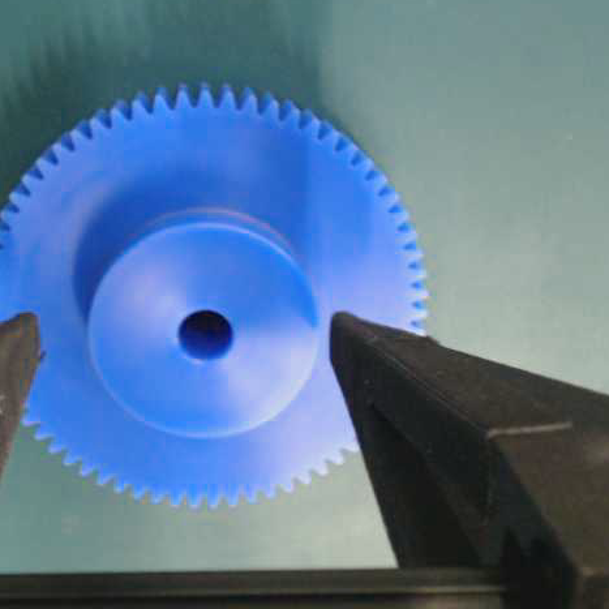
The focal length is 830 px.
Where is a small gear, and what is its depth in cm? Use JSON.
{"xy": [204, 290], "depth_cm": 17.8}
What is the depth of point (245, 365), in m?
0.18
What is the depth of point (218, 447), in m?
0.20
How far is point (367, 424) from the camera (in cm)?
14.3
